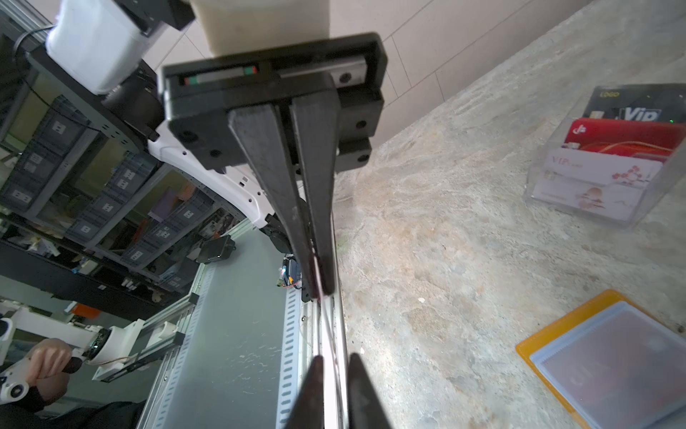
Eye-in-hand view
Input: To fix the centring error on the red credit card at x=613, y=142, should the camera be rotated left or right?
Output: right
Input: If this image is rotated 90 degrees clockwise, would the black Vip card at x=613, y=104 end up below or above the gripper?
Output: below
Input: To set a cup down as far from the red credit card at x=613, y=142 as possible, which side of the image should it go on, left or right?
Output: left
